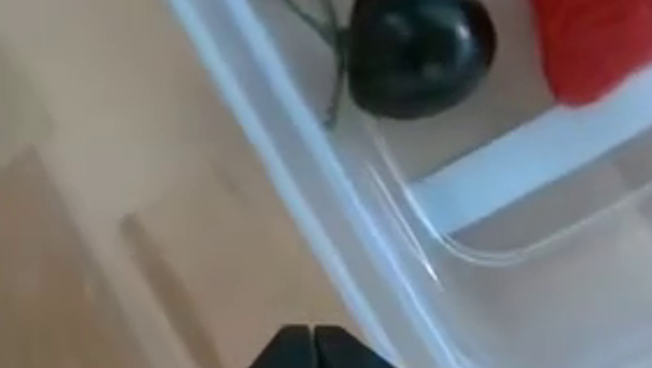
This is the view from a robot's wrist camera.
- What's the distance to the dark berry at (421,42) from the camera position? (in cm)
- About 13.6 centimetres.
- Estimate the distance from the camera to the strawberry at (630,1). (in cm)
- About 13.6 centimetres.
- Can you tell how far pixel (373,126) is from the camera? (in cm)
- About 15.1 centimetres.
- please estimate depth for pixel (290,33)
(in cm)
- About 15.1 centimetres.
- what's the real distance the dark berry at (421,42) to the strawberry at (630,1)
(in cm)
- About 3.5 centimetres.
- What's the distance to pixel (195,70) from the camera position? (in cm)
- About 14.9 centimetres.
